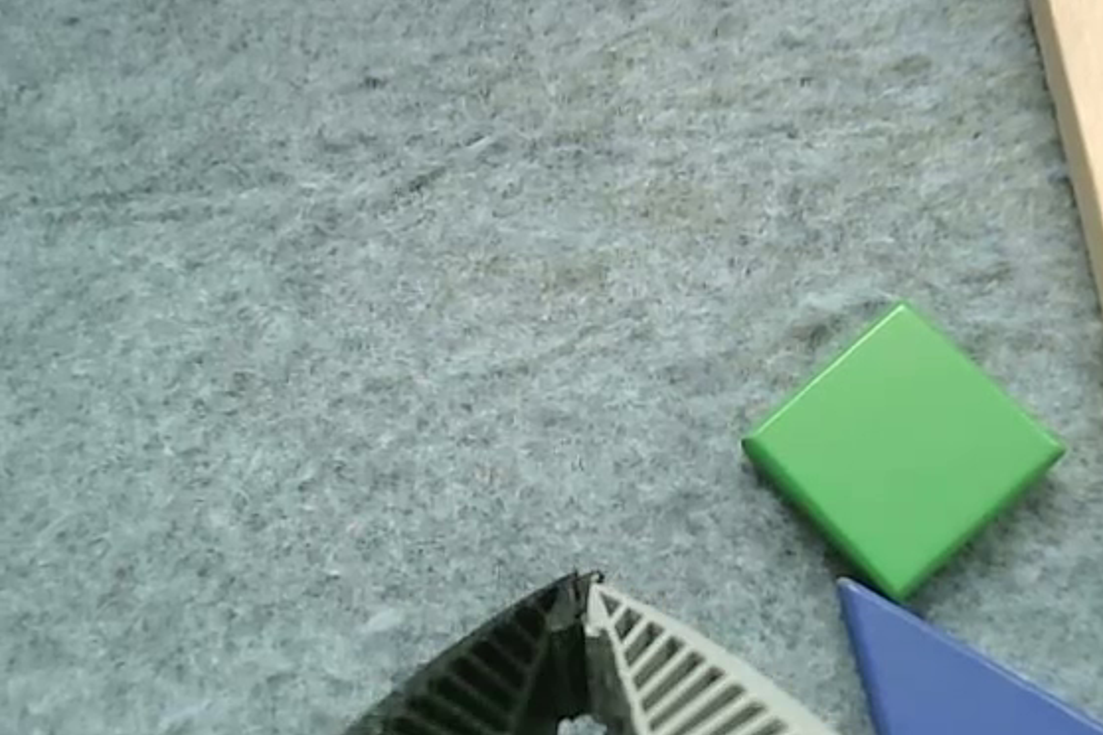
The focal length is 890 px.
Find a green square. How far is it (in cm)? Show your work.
Pixel: (906, 447)
Endpoints: (818, 529), (982, 369)
Apparent size = sqrt((982 - 818)^2 + (529 - 369)^2) = 229 px
Physical size: about 3.5 cm
Distance from the camera = focal length * physical size / apparent size = 890 * 3.5 / 229 = 13.6 cm
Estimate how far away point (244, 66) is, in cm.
19.1
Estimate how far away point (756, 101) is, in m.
0.167
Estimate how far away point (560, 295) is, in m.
0.164
